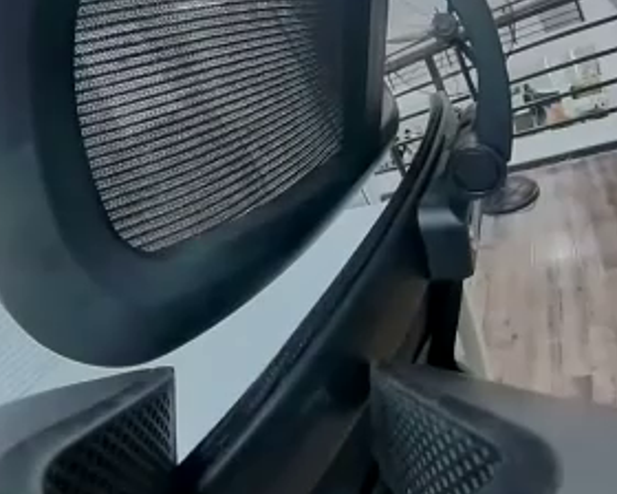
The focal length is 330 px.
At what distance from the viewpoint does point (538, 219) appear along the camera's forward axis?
4.833ft

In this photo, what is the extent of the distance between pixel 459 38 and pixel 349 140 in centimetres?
168.2

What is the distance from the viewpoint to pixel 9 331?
747 millimetres

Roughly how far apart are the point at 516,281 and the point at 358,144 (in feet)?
4.476

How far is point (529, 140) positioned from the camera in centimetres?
194.0

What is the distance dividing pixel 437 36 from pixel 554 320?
1362 mm

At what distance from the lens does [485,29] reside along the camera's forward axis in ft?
0.597

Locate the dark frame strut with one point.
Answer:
[336,301]

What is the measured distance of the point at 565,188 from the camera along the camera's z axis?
1540 mm

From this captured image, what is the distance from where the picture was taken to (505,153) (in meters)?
0.207

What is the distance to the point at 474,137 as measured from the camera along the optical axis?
0.667 feet

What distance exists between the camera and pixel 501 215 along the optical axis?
5.442 feet

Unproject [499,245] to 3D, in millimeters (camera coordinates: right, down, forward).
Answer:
(908, 10, 1490)

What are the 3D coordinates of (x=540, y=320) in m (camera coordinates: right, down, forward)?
(0.827, 0.278, 1.071)
